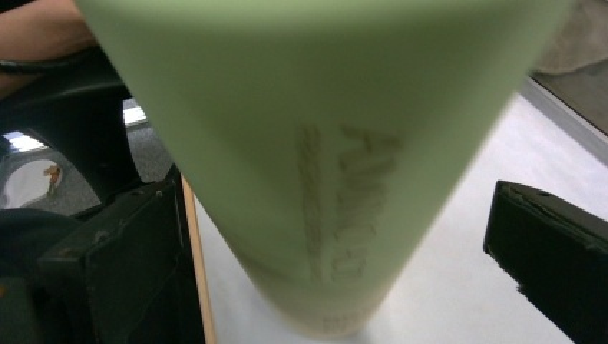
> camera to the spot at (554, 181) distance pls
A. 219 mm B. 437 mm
A
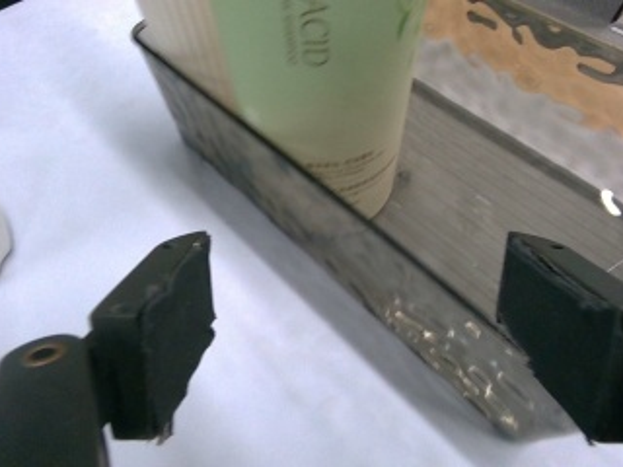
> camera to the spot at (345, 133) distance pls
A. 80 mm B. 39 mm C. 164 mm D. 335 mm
C
